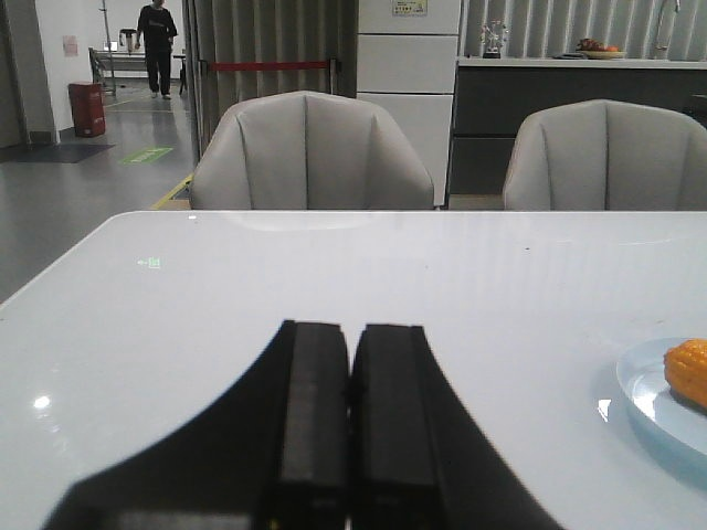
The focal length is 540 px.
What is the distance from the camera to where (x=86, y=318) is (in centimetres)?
55.8

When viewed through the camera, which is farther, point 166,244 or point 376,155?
point 376,155

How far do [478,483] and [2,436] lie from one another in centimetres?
42.9

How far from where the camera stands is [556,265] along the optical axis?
0.701 meters

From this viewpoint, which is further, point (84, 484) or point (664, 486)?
point (664, 486)

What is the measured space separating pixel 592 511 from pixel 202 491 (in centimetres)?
34.2

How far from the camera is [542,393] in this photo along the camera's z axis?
1.455 feet

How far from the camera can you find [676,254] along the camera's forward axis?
29.32 inches

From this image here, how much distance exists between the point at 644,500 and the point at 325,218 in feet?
2.035

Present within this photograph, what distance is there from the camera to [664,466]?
0.367 metres

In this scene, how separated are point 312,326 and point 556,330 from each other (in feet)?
1.584

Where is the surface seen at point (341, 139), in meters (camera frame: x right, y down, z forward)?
(-0.027, -0.216, 1.161)

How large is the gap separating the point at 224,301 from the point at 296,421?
529mm

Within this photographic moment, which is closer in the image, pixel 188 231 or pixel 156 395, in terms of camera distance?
pixel 156 395

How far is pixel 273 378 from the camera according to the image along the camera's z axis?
9.2 centimetres

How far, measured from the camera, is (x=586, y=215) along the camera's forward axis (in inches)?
35.88

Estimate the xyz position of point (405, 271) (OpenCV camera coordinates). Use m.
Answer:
(0.065, 0.039, 0.681)

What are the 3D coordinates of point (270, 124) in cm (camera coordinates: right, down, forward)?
(-17.8, -24.5, 114.5)

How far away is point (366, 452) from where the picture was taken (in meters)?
0.076

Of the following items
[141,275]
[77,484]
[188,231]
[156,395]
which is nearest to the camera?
[77,484]

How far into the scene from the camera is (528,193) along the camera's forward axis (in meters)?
1.036

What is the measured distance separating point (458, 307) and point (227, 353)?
0.249 m

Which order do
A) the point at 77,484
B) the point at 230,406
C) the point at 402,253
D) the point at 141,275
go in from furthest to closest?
1. the point at 402,253
2. the point at 141,275
3. the point at 230,406
4. the point at 77,484
